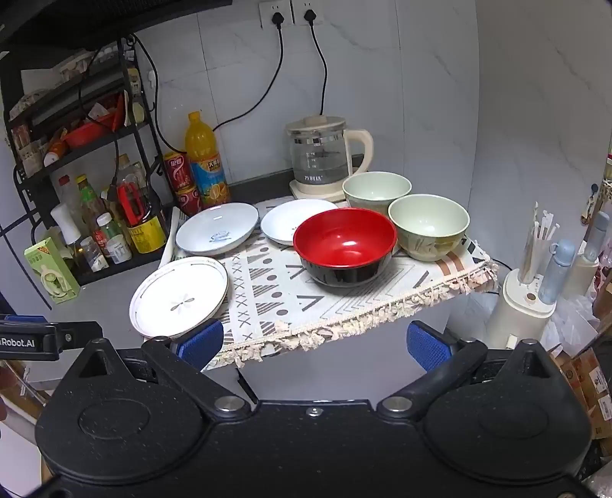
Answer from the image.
Is the spot at pixel (435,349) more distant from the camera than 8cm? Answer: Yep
From this vantage point, how far off is the spot at pixel (139,364)? Answer: 7.6cm
Estimate how far from the lens the spot at pixel (215,34) is. Answer: 55.4cm
Given the spot at pixel (253,346) and the spot at pixel (147,121), return the one closer to the camera. Answer: The spot at pixel (253,346)
Camera-to-spot at pixel (336,146) range? Answer: 65.9cm
How far is the spot at pixel (375,49) from where the picture was taken? Answer: 70.5cm
